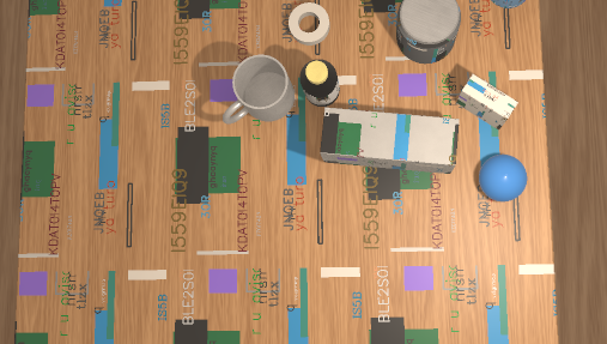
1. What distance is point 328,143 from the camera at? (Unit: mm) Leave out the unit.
1191
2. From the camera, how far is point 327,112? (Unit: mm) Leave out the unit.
1196
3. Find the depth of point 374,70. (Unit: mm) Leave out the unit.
1298
